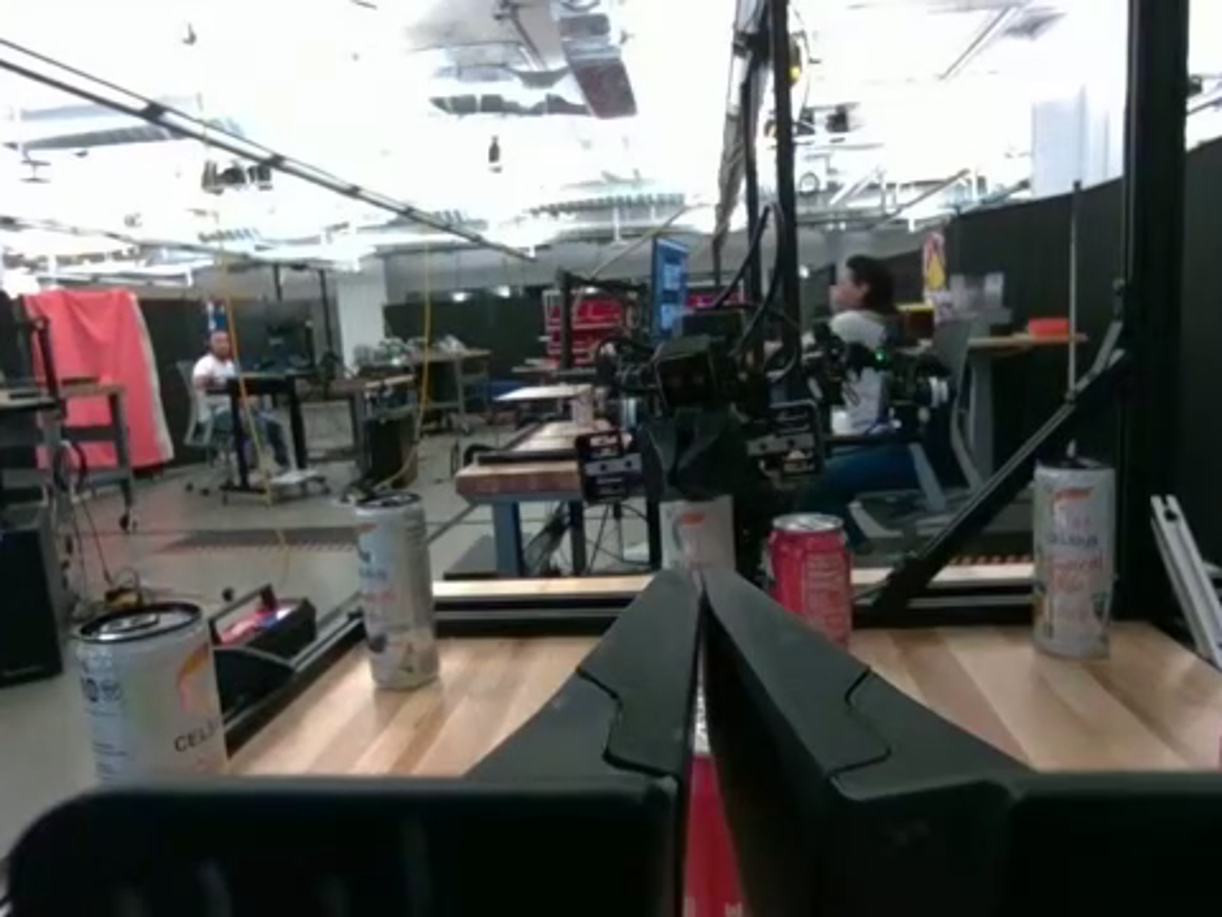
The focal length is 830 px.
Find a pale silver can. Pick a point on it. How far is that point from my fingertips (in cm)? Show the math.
Where the fingertips would meet: at (702, 610), depth ≈ 11.0 cm
Pale silver can: at (1070, 482), depth ≈ 63.4 cm
Ahead = object depth - fingertip depth = 63.4 - 11.0 = 52.4 cm
Right of the fingertips ≈ 33.3 cm
Down from the fingertips ≈ -0.6 cm
Straight-line distance = √(ahead² + right² + down²) = √(52.4² + 33.3² + (-0.6)²) = 62.1 cm
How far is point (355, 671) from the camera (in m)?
0.729
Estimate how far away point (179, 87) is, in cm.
451.0
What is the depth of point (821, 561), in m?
0.626
